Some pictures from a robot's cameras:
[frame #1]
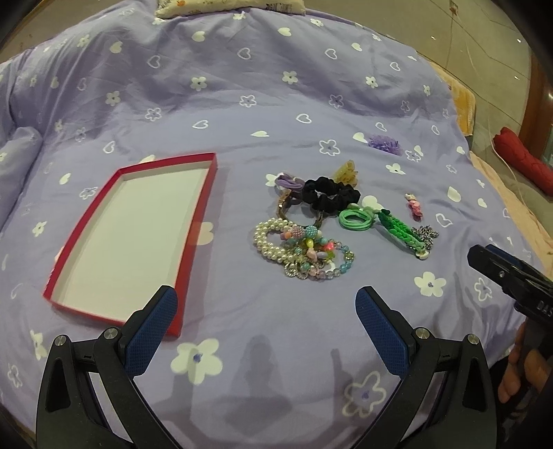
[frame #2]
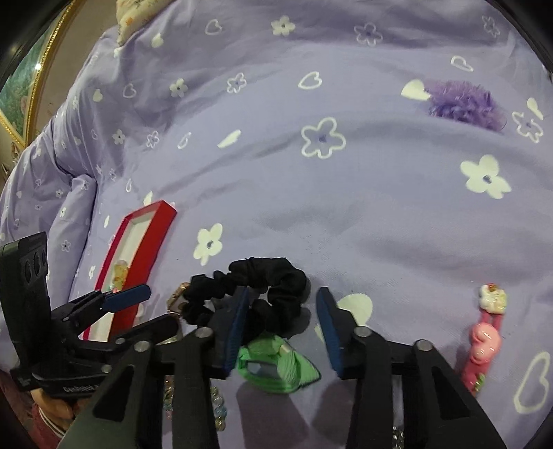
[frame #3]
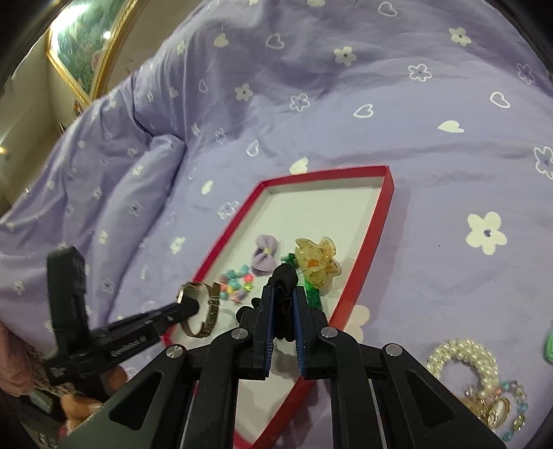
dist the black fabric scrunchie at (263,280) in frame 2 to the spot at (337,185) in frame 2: 88 millimetres
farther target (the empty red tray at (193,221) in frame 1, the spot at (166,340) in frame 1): The empty red tray at (193,221) in frame 1
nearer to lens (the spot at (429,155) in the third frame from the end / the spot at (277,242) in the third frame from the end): The spot at (277,242) in the third frame from the end
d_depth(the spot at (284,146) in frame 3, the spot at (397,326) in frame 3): 238 millimetres
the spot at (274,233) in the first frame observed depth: 251 millimetres
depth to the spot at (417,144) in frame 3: 200 millimetres
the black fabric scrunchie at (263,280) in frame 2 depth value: 133 millimetres
